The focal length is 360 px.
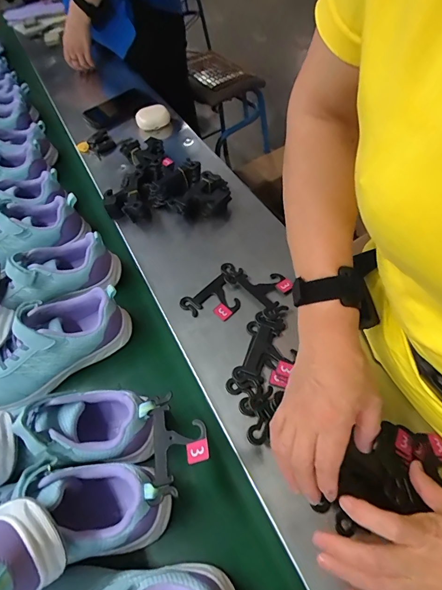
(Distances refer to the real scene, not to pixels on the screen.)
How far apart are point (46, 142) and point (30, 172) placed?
4.27 inches

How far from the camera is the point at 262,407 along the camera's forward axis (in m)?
0.406

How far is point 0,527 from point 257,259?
425 mm

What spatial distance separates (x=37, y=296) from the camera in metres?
0.529

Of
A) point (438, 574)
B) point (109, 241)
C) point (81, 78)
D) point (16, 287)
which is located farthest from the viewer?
point (81, 78)

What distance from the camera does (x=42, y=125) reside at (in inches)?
30.52

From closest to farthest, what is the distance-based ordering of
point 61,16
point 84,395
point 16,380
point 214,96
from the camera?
point 84,395, point 16,380, point 214,96, point 61,16

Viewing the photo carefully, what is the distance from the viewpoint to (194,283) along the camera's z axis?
54.1 centimetres

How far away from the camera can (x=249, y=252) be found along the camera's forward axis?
56.1 cm

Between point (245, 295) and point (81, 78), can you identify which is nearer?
point (245, 295)

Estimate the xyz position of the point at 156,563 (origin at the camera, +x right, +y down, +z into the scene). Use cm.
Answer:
(-6.6, 27.5, 36.8)

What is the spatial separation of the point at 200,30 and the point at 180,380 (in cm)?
233.9

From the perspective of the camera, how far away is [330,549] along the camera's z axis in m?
0.290

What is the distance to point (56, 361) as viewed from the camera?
18.38 inches

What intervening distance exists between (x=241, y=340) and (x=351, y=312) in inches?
7.55

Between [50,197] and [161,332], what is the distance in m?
0.331

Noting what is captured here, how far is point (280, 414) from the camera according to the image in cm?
33.3

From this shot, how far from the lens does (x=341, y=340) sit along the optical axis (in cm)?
30.8

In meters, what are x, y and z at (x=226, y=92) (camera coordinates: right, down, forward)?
(0.020, -0.728, 1.314)

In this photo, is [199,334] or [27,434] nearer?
[27,434]

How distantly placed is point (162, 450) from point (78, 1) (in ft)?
3.581

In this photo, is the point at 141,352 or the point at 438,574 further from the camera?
the point at 141,352

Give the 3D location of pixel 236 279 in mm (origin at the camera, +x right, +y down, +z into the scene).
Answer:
(23, -22, 528)
